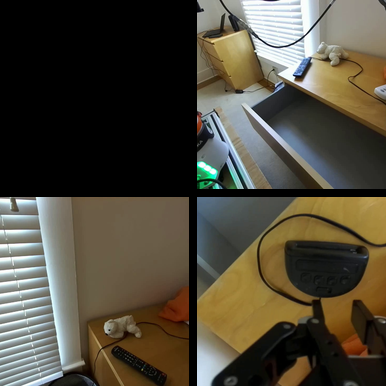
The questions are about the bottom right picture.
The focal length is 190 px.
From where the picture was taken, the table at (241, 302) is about 10.9 inches away.
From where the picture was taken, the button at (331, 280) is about 8.8 inches away.
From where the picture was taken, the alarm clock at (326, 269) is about 8.6 inches away.
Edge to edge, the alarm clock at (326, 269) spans 3.6 inches.
